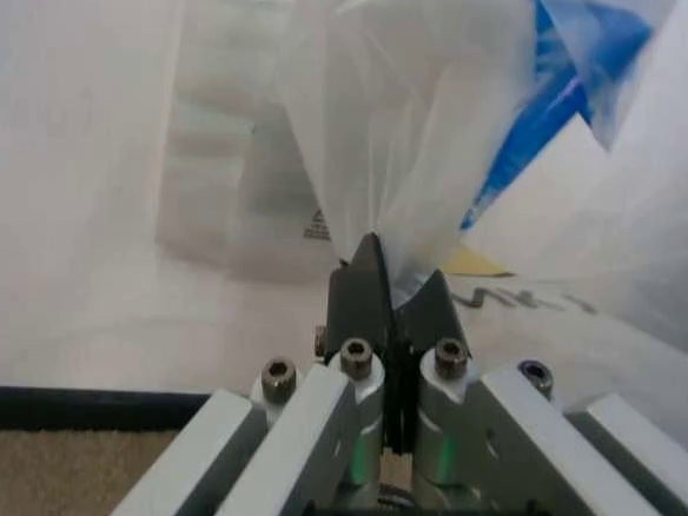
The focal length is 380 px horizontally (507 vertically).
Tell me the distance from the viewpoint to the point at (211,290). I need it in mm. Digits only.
360
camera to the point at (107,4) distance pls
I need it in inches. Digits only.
9.0
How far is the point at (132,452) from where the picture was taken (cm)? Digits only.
43.0
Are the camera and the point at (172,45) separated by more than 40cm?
no
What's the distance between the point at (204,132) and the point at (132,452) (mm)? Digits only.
319
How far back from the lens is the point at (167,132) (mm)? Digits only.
259
